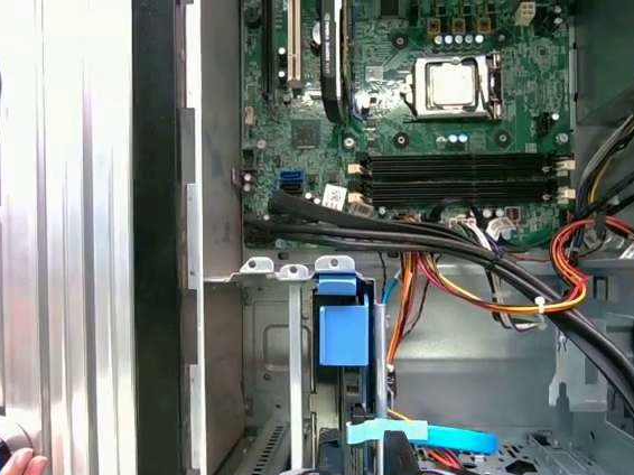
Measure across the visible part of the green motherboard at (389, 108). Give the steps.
True size ≈ 24.5 cm
Endpoints: (243, 108), (569, 108)
Size in pixels = 569 - 243 = 326 px
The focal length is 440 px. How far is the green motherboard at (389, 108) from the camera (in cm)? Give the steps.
Depth = focal length * true size / size in pixels = 440 * 24.5 / 326 = 33.1 cm
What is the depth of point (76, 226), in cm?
36.2
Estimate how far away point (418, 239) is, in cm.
26.6
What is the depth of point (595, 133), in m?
0.337
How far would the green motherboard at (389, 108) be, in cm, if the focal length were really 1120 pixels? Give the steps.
Depth = focal length * true size / size in pixels = 1120 * 24.5 / 326 = 84.2 cm
